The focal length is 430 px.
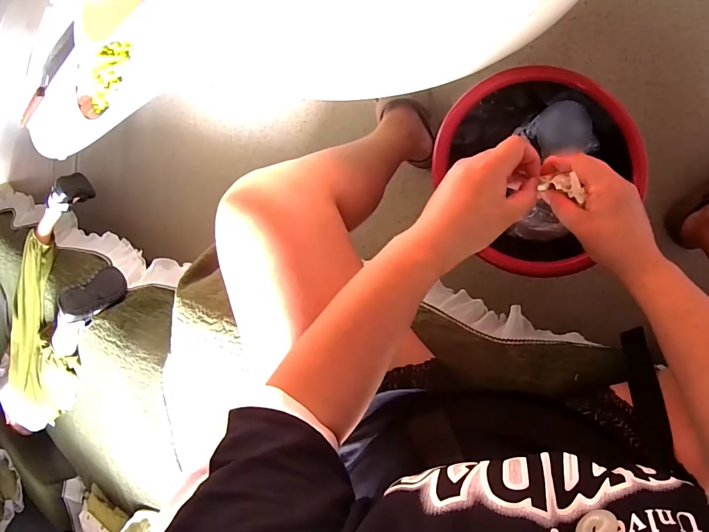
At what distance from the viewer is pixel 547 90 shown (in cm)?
40.7

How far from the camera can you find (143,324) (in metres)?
0.72

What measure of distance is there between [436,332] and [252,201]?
0.910 ft

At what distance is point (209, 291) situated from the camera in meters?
0.60

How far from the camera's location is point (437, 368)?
46.4cm

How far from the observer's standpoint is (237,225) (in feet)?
1.27

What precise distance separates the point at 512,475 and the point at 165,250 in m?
0.96

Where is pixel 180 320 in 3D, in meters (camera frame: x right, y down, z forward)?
(-0.263, 0.072, 0.596)

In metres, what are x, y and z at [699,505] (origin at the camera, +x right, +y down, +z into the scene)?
(0.183, 0.131, 0.148)

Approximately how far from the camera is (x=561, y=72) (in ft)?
1.23

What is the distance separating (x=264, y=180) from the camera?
0.40m

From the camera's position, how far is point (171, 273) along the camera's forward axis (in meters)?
0.87

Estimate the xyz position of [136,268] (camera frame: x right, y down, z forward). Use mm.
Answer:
(-488, -8, 859)

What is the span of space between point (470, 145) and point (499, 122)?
44 millimetres

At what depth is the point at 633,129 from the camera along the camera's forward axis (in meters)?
0.35

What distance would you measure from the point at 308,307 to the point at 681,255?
2.208ft
